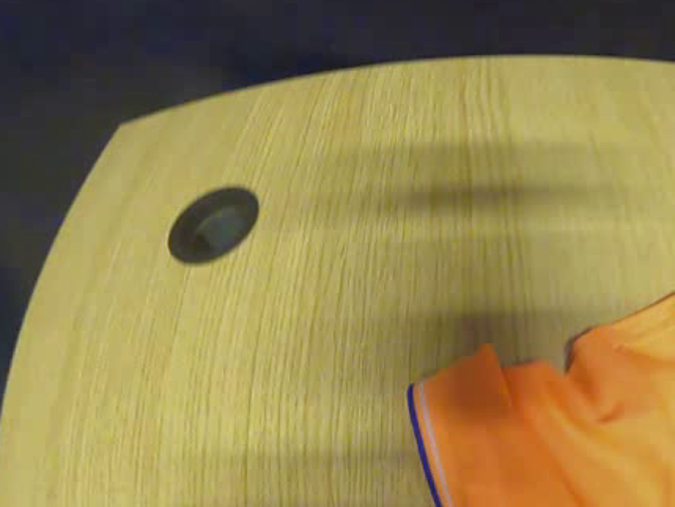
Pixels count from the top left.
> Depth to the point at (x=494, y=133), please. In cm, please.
27.9 cm
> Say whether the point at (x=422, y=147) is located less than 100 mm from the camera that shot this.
no
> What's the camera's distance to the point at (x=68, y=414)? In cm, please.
25.9 cm
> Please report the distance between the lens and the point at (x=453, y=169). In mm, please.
268 mm
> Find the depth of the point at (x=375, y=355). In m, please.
0.215 m
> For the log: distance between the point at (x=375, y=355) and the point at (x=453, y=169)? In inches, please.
4.9 in
